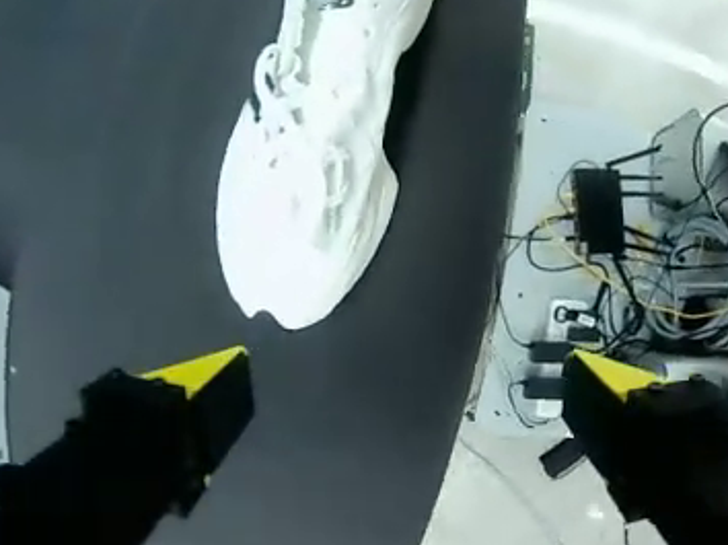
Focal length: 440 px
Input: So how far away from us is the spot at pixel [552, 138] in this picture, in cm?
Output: About 92.6 cm from the camera.
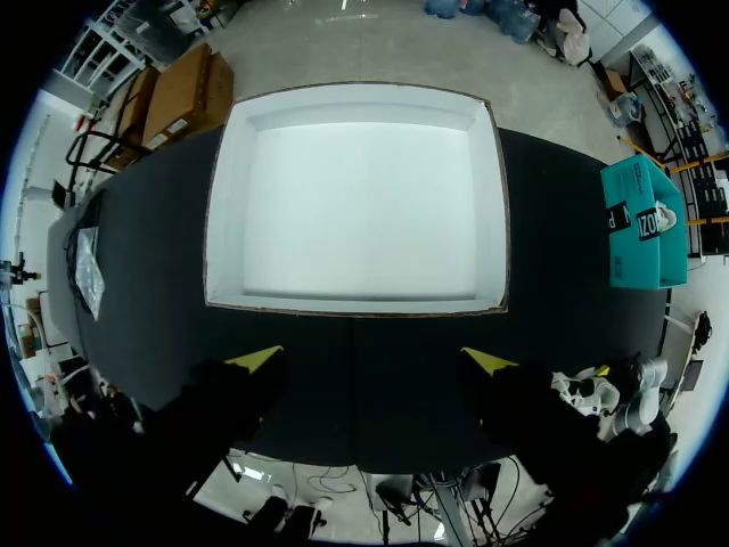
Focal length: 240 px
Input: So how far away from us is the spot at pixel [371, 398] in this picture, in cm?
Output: About 35.8 cm from the camera.
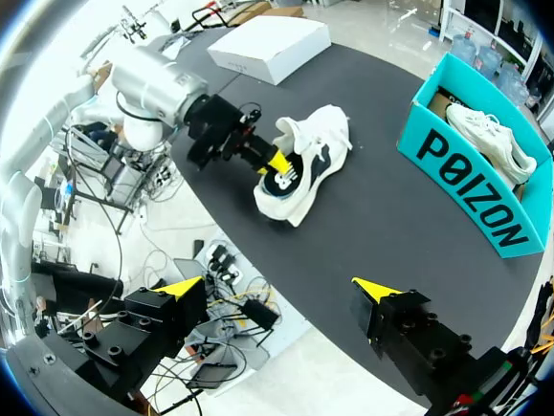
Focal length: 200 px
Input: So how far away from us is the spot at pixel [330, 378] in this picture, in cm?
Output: About 88.9 cm from the camera.
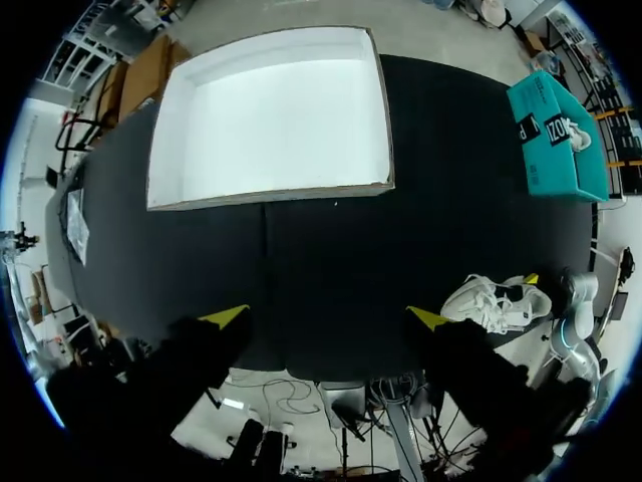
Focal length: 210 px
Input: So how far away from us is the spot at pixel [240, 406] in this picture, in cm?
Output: About 130.1 cm from the camera.
